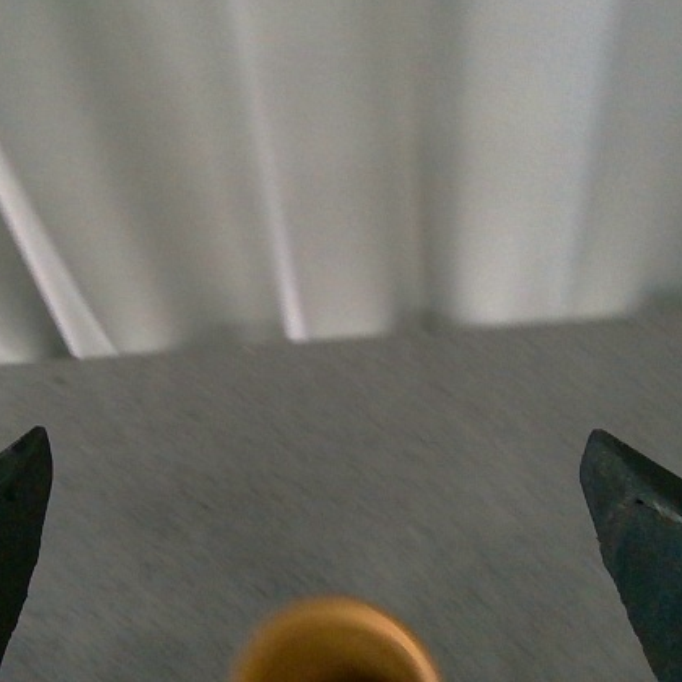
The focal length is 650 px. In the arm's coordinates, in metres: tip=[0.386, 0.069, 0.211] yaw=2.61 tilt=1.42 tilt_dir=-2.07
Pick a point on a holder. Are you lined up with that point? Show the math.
Holder: pixel (335, 640)
Spot straight below the gripper: below the image
Error right in the image: about -0.018 m
Error up in the image: about 0.059 m
Image right, in the arm's axes = (cos(yaw), sin(yaw)) = (cos(2.61), sin(2.61)) = (-0.862, 0.507)
Image up, in the arm's axes = (-sin(yaw), cos(yaw)) = (-0.507, -0.862)
Move = error right * image right + error up * image up = -0.018 * (-0.862, 0.507) + 0.059 * (-0.507, -0.862) = (-0.014, -0.060) m
Target = tip + move = (0.386, 0.069) + (-0.014, -0.060) = (0.372, 0.009) m
Length of the move = sqrt((-0.014)^2 + (-0.060)^2) = 0.062 m
Lined up (within 0.02 m)? 0.062 >= 0.02, so no
